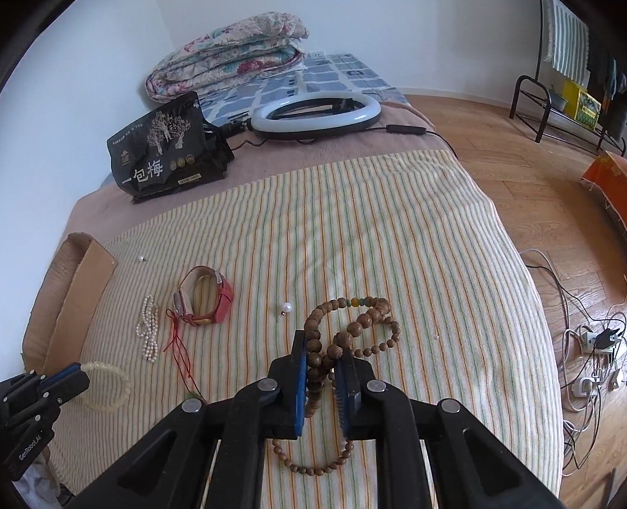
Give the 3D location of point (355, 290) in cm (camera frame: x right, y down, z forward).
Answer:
(3.7, 3.2, 21.3)

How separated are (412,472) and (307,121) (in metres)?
0.414

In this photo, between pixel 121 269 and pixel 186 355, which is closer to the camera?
pixel 186 355

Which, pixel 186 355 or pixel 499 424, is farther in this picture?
pixel 186 355

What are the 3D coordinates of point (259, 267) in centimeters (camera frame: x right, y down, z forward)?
(-5.5, 1.3, 24.4)

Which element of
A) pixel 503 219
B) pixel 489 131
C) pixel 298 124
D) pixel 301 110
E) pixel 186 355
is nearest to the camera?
pixel 186 355

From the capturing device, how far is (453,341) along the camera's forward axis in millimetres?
171

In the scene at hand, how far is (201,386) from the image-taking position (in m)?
0.182

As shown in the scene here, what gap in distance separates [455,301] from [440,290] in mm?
18

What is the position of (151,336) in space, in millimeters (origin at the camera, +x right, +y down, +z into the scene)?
(-179, 86, 215)

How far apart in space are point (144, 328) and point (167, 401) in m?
0.092

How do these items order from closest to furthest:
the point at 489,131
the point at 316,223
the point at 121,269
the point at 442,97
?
the point at 316,223, the point at 121,269, the point at 489,131, the point at 442,97

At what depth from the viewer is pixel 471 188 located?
0.862 ft

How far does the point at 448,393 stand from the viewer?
0.146m

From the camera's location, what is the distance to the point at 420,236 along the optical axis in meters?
0.232

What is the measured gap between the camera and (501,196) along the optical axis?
687mm

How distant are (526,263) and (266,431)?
0.800m

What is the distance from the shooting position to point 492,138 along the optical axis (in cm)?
92.7

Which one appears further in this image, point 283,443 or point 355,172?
point 355,172

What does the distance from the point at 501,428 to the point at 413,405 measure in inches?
6.24

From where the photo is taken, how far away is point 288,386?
0.073m

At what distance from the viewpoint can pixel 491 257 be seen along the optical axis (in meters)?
0.207

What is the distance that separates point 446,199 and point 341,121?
0.209 meters
